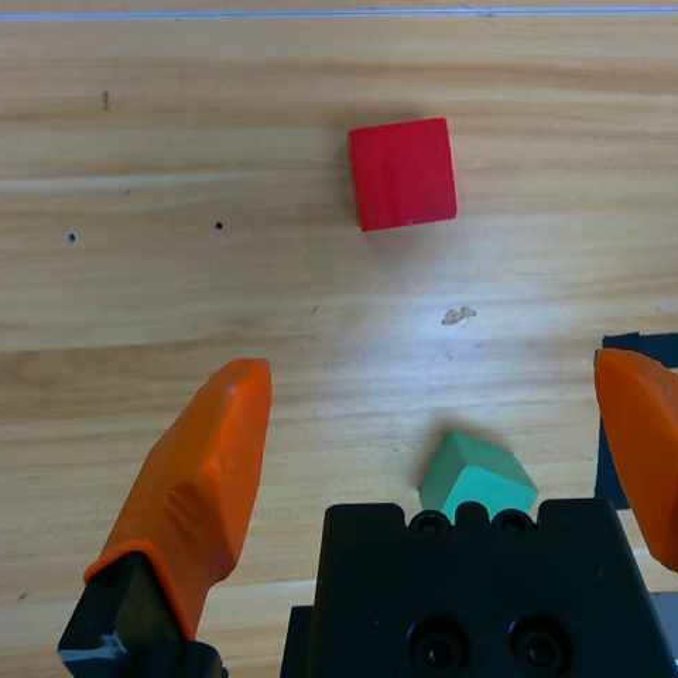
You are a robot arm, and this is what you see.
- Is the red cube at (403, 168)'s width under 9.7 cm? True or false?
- true
